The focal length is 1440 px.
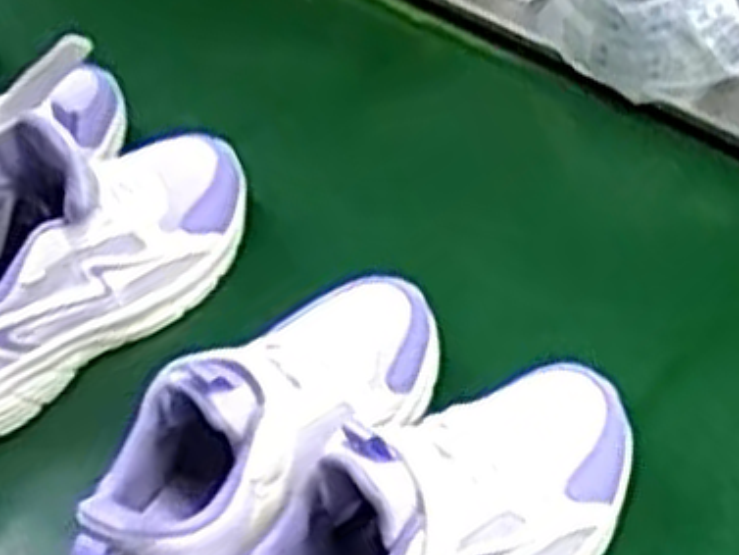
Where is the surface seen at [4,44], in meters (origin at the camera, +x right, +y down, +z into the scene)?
(-0.299, -0.191, 1.166)

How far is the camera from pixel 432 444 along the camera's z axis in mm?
680

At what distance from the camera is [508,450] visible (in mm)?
700

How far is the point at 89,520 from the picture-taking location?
633 millimetres

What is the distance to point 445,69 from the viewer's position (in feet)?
3.585

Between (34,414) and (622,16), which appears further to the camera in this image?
(622,16)

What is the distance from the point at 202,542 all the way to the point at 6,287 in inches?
7.42

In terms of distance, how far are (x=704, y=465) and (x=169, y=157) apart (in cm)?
36.4

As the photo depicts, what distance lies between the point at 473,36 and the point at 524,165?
0.122m

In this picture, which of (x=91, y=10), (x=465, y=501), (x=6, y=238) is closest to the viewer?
(x=465, y=501)

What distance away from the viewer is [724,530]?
740mm

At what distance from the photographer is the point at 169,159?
88.4 centimetres

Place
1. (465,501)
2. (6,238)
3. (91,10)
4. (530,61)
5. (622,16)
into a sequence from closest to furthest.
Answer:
(465,501), (6,238), (622,16), (530,61), (91,10)

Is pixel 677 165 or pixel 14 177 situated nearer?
pixel 14 177

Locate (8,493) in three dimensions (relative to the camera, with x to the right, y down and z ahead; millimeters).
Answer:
(-207, 124, 830)

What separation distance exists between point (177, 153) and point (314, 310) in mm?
169

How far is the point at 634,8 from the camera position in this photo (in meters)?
0.905

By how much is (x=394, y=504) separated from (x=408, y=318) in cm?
16.8

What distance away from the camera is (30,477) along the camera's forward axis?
32.67 inches

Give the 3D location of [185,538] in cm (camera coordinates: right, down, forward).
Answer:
(-8.4, 11.8, 66.0)

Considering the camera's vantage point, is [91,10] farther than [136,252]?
Yes

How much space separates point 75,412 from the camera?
83.5cm

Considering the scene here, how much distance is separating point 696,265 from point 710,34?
0.146 meters
